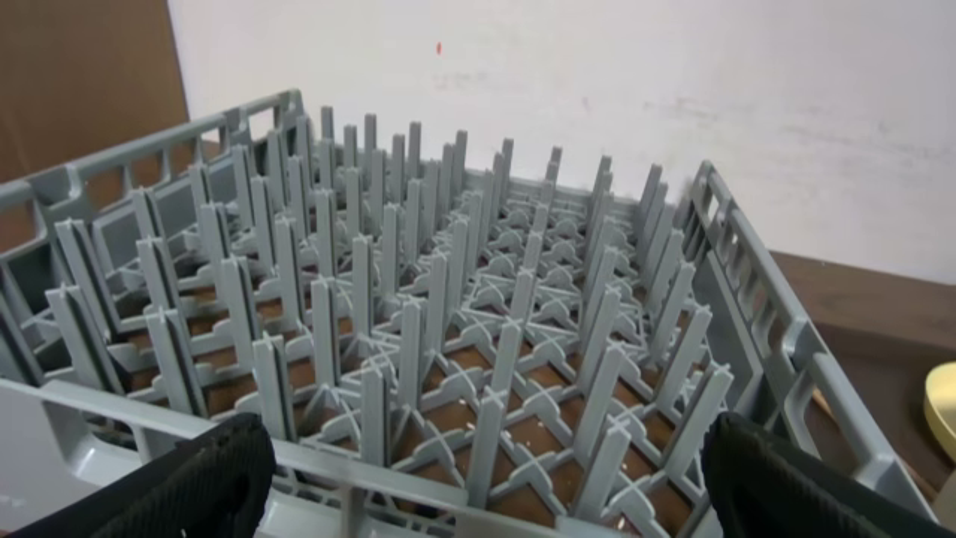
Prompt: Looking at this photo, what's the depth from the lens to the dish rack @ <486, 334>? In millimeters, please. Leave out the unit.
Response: 351

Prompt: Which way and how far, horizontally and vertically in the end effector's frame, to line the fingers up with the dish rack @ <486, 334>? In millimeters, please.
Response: 3 to the right / 124 down

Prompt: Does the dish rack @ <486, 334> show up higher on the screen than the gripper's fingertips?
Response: yes

